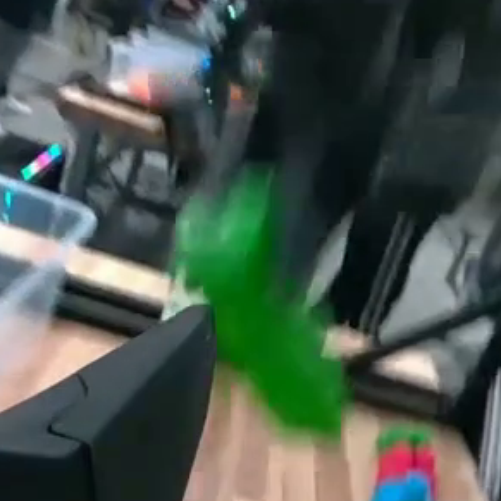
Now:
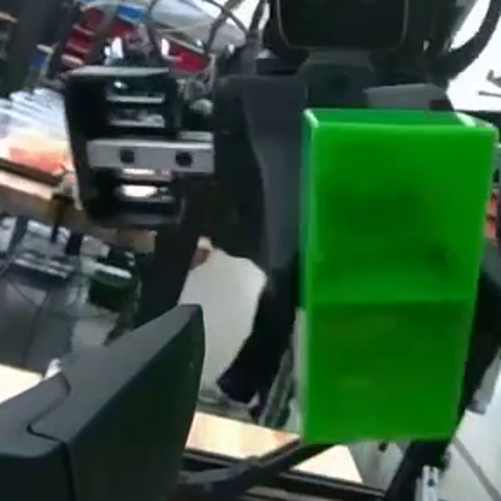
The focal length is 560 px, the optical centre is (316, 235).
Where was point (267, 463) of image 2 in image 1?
[358, 355]
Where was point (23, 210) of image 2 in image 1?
[142, 141]
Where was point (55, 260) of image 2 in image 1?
[168, 190]
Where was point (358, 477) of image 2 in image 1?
[435, 377]
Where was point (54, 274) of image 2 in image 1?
[166, 203]
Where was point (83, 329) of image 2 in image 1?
hidden
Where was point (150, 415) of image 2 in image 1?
on the gripper
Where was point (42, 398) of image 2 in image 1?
on the gripper
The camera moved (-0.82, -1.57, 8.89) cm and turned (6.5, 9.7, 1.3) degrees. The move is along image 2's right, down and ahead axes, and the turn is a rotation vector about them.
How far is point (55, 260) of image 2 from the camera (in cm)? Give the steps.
Same point in image 1: (168, 190)
Lens distortion: small
Corrected for the turn = (168, 190) rotated by (-6.5, -9.7, -1.3) degrees = (61, 258)
Disparity in x = 61 - 55 = 6 px, too small to triangulate
Estimated depth: about 262.8 cm
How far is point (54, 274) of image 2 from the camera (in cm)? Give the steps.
Same point in image 1: (166, 203)
Lens distortion: small
Corrected for the turn = (166, 203) rotated by (-6.5, -9.7, -1.3) degrees = (58, 271)
Disparity in x = 58 - 54 = 4 px, too small to triangulate
Estimated depth: about 252.2 cm
